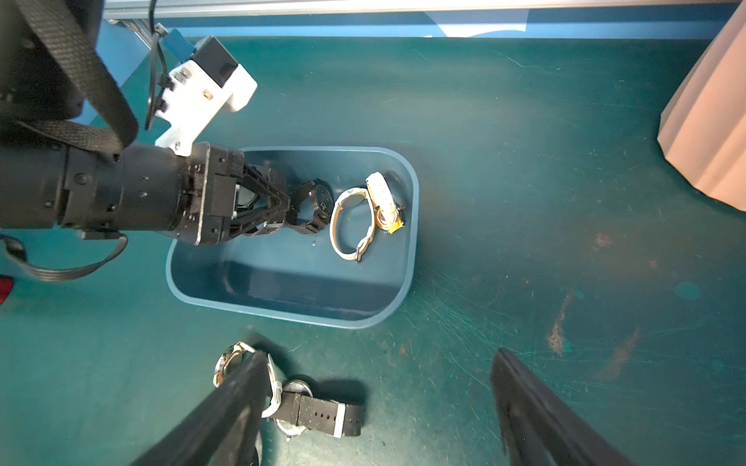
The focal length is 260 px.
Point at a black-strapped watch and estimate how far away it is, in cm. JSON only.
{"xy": [314, 191], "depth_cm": 29.3}
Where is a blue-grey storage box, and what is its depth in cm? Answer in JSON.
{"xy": [281, 275], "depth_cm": 30.1}
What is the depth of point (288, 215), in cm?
28.7
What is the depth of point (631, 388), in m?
0.213
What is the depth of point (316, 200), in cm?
29.3
